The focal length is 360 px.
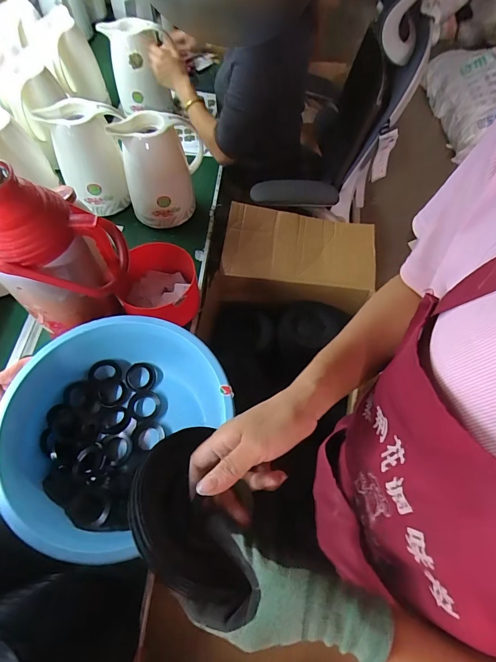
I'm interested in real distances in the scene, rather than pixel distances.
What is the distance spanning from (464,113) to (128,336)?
8.338ft

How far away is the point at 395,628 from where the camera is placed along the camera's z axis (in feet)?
0.897

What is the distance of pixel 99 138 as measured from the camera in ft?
2.813

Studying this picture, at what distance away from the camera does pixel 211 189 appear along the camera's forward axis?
1022mm

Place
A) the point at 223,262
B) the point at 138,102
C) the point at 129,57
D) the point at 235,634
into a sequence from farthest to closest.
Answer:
1. the point at 138,102
2. the point at 129,57
3. the point at 223,262
4. the point at 235,634

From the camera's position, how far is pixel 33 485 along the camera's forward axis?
22.50 inches

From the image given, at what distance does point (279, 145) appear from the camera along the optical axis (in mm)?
1286

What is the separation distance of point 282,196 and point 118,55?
688 mm

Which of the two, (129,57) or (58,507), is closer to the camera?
(58,507)

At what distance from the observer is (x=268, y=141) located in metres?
1.225

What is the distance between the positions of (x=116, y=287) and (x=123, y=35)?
94.4cm

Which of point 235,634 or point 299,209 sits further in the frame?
point 299,209

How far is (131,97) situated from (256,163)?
18.02 inches

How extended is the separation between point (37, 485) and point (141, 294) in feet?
1.426

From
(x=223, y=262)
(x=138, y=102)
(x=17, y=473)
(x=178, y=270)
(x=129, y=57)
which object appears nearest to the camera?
(x=17, y=473)

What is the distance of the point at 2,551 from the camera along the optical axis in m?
0.458

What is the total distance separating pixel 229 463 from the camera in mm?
315

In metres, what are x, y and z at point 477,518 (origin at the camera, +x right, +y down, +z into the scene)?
(0.133, 0.109, 0.208)

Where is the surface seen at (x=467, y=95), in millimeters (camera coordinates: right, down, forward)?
(1304, -1399, 2161)

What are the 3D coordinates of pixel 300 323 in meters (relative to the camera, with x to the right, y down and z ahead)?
(0.139, -0.019, 0.951)

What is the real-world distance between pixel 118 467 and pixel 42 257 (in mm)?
378

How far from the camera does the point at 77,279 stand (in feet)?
2.057

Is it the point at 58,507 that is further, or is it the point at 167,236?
the point at 167,236
